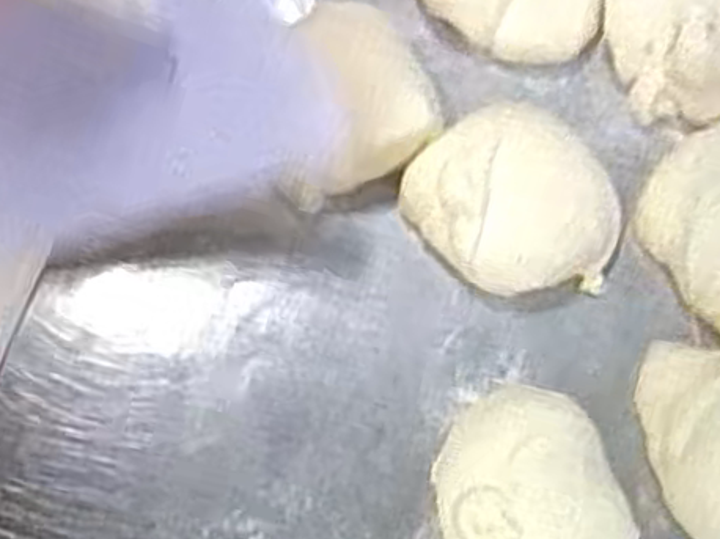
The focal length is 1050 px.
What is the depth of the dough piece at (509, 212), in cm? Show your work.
Endpoints: (398, 205), (620, 205)
True size: about 12.0 cm
Size in the image = 620 - 398 = 222 px
Distance = focal length * true size / size in the image = 1050 * 12.0 / 222 = 56.8 cm
